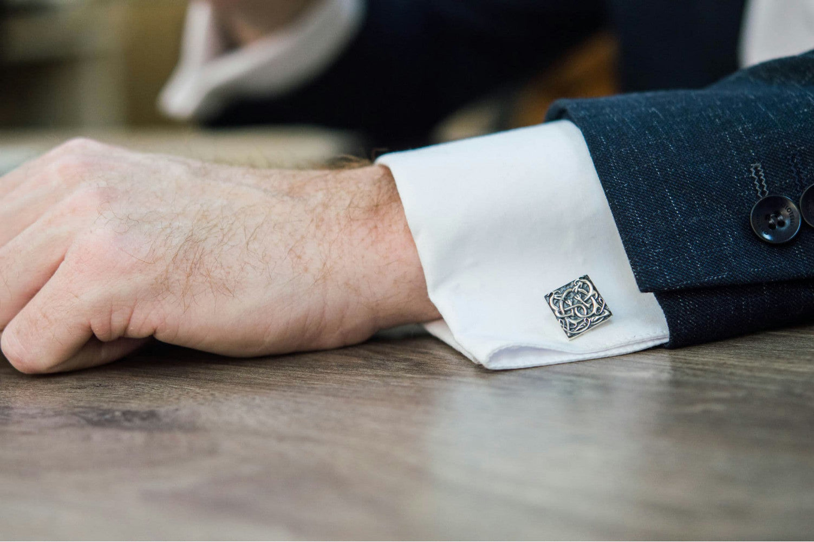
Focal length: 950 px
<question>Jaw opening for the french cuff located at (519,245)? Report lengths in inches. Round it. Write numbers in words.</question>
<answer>three inches</answer>
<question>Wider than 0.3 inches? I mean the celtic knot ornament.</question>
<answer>yep</answer>
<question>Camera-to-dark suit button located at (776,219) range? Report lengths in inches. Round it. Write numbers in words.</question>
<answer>eleven inches</answer>
